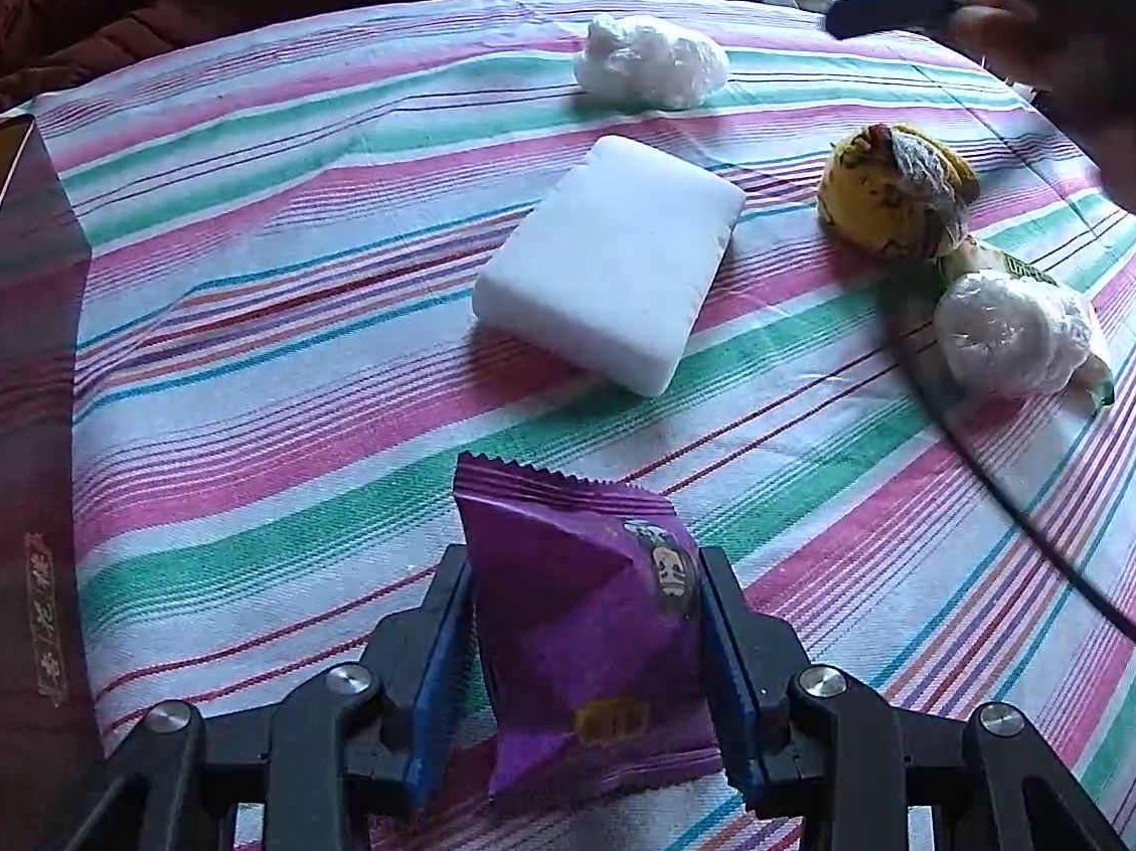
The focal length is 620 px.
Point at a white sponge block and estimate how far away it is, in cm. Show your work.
Pixel: (612, 260)
Edges: (523, 217), (706, 296)
Size in pixels = √((706 - 523)² + (296 - 217)²) = 199 px
Physical size ≈ 5.7 cm
Depth = focal length × physical size / size in pixels = 620 × 5.7 / 199 = 17.8 cm
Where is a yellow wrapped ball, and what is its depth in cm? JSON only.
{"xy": [894, 184], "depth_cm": 19.4}
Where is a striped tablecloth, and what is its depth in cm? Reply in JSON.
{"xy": [234, 320], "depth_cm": 15.4}
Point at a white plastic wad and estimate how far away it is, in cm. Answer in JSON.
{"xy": [652, 60], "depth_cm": 24.3}
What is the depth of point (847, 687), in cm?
7.2
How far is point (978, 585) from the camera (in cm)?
14.7
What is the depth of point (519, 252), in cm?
16.5
